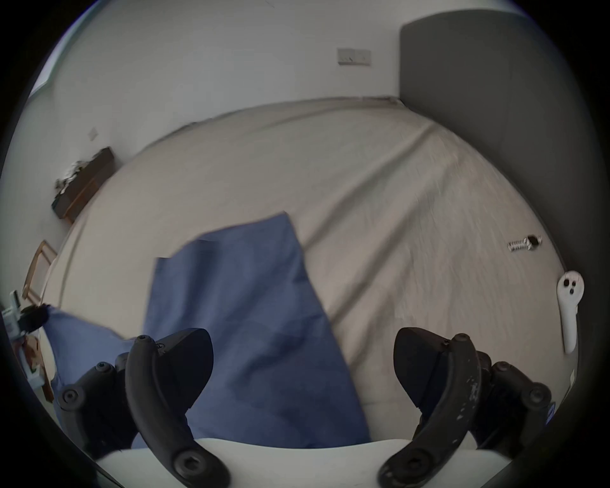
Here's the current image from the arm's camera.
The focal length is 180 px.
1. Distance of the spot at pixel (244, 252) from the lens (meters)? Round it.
0.16 m
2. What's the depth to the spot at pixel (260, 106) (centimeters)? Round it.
68 cm
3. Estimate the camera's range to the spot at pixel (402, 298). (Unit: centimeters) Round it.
12 cm
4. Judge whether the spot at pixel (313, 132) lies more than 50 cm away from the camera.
No
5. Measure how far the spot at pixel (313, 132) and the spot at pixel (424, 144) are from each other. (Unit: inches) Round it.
10 in
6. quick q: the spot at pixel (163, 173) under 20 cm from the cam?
No
